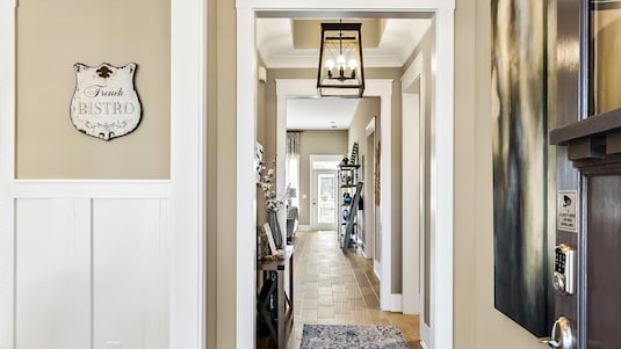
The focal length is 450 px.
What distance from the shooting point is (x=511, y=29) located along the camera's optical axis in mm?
2023

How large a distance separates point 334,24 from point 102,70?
1901mm

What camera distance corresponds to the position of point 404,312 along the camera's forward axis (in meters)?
4.64

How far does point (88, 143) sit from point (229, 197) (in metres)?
0.86

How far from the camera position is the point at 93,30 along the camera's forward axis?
2635mm

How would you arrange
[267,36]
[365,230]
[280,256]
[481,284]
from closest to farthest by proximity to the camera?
1. [481,284]
2. [280,256]
3. [267,36]
4. [365,230]

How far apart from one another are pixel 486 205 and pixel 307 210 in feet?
38.9

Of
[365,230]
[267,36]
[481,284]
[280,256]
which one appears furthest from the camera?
[365,230]

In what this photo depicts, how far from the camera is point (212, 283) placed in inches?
102

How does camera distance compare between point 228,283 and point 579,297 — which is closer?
point 579,297

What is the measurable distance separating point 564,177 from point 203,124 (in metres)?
1.83

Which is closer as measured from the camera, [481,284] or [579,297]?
[579,297]

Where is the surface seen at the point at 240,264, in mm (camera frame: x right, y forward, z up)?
(-401, 2610, -523)

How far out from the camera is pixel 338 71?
3.81 meters

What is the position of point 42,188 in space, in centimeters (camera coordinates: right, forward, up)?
(-154, 262, -8)

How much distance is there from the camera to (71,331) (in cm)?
260

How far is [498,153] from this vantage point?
2.14 m

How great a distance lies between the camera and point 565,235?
2.98 ft

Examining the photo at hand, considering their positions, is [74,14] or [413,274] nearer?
[74,14]

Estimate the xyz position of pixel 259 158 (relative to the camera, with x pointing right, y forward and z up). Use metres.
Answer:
(-0.45, 4.03, 0.14)

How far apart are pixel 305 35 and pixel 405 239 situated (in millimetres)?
2367

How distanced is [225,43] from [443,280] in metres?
1.87

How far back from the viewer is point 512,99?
1.98 meters
